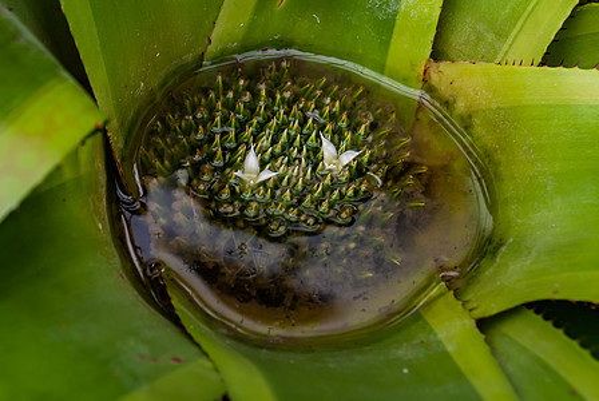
[request] check: width of the water pool in plant center located at column 301, row 195 < 8 inches? Yes or no?
[reply] yes
